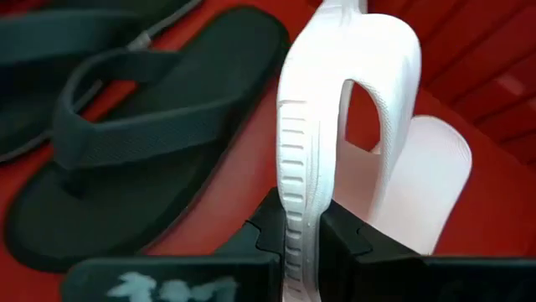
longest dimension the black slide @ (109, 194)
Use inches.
Roughly 9.1 inches.
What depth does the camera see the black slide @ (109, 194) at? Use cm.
Roughly 20.2 centimetres.
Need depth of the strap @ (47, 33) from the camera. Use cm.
It's about 19.5 centimetres away.
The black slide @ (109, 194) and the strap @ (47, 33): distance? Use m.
They're about 0.125 metres apart.
